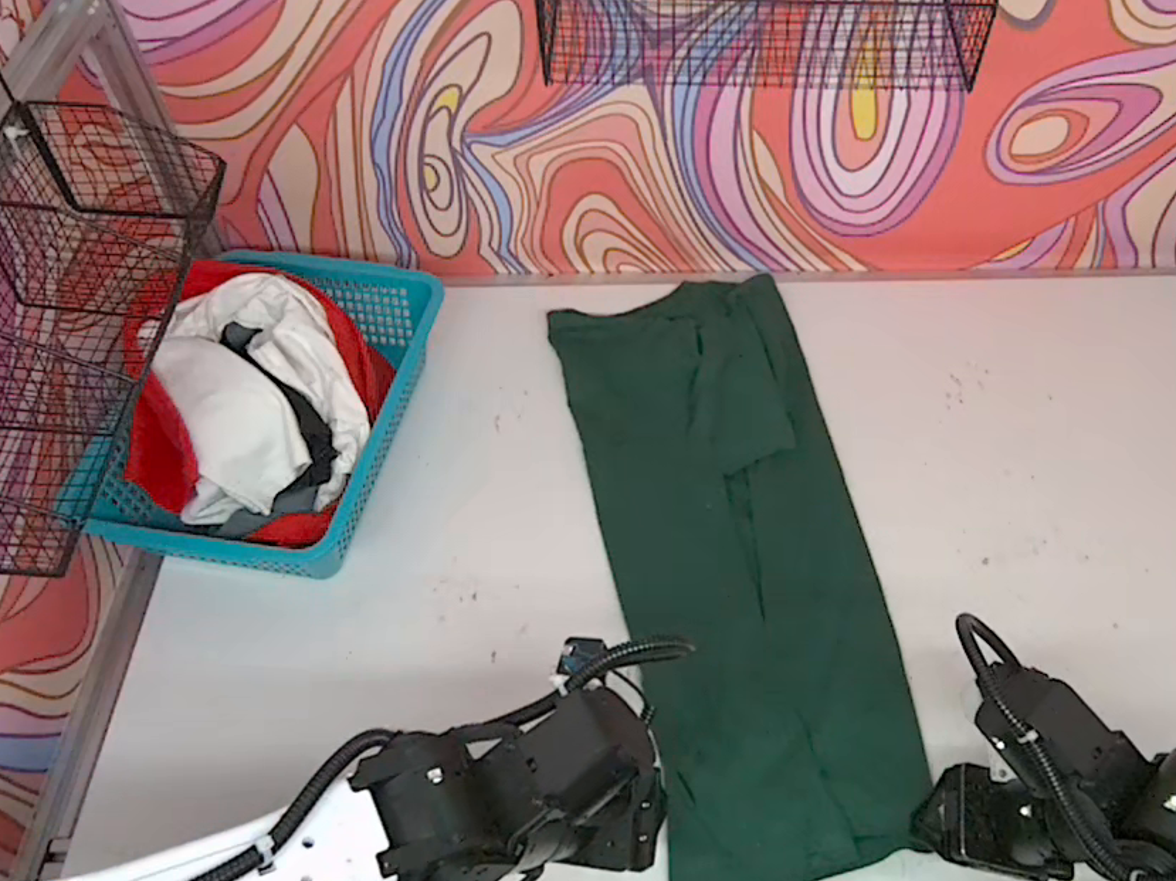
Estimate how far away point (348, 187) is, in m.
1.191
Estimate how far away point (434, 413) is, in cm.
113.7
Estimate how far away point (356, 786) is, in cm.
54.5
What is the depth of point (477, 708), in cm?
63.3
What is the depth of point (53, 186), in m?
0.895
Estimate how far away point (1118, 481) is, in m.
1.064
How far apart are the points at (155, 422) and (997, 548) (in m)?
0.809
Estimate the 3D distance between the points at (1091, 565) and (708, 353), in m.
0.439
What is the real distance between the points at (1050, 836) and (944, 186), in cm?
73.2
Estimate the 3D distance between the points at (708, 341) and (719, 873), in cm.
54.6
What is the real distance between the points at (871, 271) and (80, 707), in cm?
96.0
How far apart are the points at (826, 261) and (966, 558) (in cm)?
43.8
